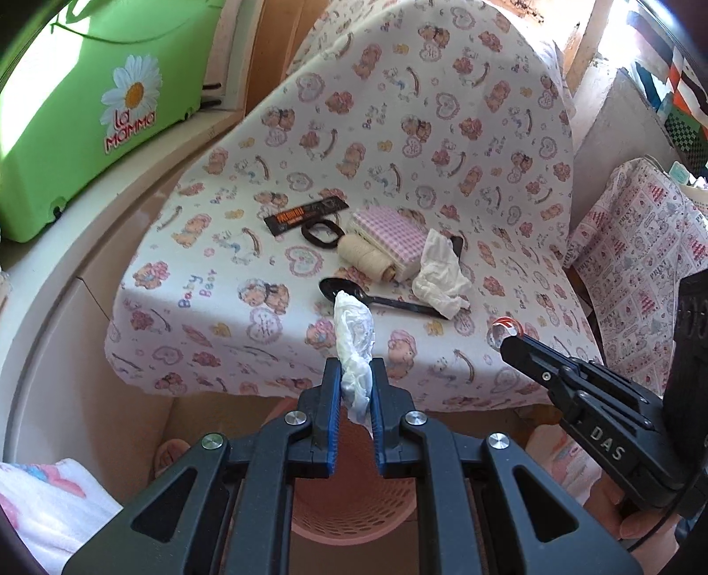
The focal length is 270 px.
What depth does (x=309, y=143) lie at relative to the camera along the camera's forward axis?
0.942ft

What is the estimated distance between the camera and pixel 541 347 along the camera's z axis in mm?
133

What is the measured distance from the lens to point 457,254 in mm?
277

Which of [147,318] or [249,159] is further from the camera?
[249,159]

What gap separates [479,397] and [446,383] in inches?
2.08

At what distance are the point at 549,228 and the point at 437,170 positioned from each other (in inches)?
9.55

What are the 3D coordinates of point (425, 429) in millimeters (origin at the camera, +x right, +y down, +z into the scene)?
(22, 40, 72)

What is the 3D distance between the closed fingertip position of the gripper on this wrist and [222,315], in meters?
0.101

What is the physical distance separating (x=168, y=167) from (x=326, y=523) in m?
0.553

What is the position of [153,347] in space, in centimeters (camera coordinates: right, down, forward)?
(-19.4, 5.1, 21.1)

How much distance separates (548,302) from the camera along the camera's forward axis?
0.972ft

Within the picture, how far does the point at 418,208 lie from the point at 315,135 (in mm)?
161

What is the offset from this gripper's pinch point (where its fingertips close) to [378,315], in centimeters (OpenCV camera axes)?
(2.0, -1.9, 7.7)

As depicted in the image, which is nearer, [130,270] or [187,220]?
[130,270]

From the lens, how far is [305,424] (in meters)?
0.075

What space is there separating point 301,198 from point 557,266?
438 mm

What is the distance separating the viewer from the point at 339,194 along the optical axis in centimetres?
30.6

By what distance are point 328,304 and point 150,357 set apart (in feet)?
0.639

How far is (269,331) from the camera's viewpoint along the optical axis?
0.581ft

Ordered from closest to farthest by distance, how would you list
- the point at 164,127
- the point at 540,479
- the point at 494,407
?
the point at 540,479, the point at 494,407, the point at 164,127

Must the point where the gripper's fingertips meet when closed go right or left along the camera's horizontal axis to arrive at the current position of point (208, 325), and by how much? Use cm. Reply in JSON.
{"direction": "left", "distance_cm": 10.2}

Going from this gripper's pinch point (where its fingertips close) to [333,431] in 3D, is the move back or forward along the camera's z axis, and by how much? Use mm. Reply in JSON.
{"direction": "back", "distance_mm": 56}

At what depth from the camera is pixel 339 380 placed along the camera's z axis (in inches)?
3.98

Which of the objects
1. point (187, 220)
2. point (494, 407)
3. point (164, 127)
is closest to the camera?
point (187, 220)

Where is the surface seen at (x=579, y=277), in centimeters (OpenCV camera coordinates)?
(58.6, -4.6, 51.8)

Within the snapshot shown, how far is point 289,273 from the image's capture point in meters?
0.211

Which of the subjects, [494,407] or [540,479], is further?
[494,407]
